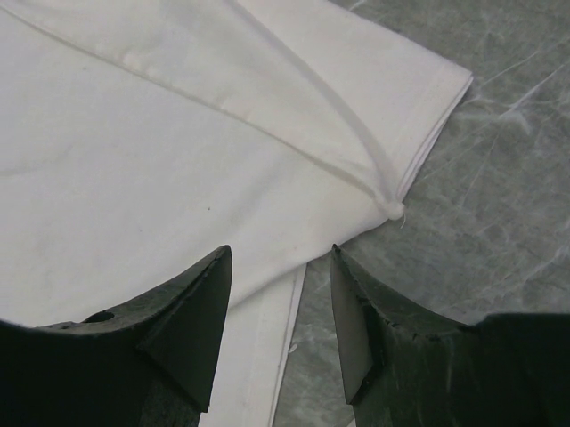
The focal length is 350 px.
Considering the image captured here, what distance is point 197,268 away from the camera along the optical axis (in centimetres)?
11.8

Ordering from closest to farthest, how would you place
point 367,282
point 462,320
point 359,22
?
1. point 367,282
2. point 359,22
3. point 462,320

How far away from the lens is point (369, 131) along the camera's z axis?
241 millimetres

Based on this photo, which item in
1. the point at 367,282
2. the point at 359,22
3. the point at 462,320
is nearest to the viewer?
the point at 367,282

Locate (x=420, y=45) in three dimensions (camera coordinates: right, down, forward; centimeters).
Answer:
(8.7, -11.2, 23.5)

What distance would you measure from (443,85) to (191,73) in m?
0.169

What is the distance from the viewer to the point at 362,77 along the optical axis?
0.782ft

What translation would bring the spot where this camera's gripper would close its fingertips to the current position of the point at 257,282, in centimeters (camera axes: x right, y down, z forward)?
(-2.0, 3.3, 10.7)

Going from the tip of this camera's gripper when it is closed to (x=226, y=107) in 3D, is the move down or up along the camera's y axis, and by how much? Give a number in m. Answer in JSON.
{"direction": "up", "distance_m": 0.091}

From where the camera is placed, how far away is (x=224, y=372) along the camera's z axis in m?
0.267

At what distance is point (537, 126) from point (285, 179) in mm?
177

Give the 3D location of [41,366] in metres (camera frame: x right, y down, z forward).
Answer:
(-0.031, 0.019, 0.043)

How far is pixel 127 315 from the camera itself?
0.078 metres

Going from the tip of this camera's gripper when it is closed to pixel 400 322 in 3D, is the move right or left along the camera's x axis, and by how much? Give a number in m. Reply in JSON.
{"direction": "right", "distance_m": 0.028}

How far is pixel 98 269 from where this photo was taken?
26.2 centimetres

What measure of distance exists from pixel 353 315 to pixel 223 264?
0.058 m

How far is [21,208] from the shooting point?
0.850 feet

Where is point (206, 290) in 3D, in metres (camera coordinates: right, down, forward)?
(-0.026, 0.024, 0.107)

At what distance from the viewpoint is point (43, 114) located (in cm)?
24.9

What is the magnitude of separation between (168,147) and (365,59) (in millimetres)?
149

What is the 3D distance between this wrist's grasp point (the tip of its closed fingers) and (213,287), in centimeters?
4.0

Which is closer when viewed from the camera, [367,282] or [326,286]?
[367,282]

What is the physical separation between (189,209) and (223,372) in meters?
0.128

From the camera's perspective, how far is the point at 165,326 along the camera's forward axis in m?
0.074

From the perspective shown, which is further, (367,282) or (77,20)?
(77,20)

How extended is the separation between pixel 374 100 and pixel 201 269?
0.585 ft
